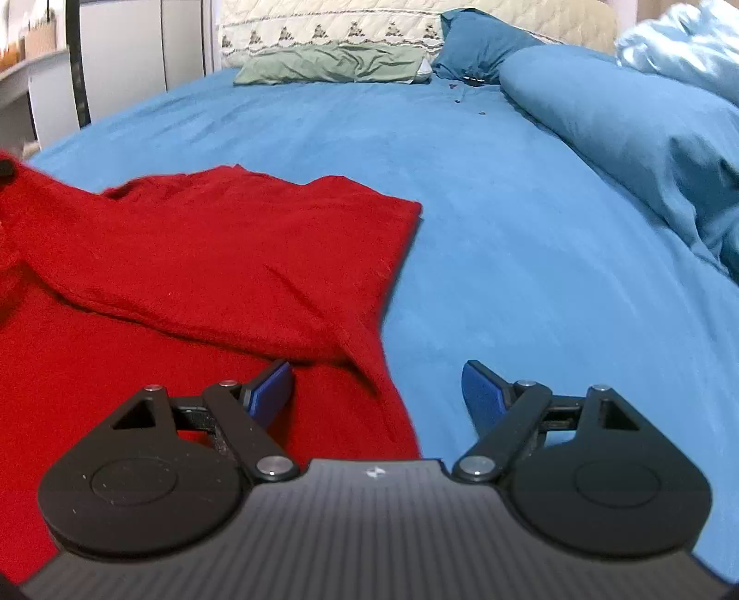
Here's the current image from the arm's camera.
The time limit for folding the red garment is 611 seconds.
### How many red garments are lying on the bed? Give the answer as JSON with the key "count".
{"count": 1}

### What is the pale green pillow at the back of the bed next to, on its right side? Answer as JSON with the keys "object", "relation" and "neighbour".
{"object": "pale green pillow", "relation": "next to", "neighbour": "dark blue pillow"}

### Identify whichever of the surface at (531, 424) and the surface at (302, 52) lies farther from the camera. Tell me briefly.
The surface at (302, 52) is more distant.

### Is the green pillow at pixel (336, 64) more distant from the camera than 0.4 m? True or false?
True

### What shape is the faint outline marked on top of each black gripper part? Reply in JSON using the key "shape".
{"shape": "round"}

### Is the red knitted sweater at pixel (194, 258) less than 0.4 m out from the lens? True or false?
True

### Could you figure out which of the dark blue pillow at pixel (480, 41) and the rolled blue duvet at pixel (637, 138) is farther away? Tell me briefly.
The farther one is the dark blue pillow.

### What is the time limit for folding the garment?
611 seconds

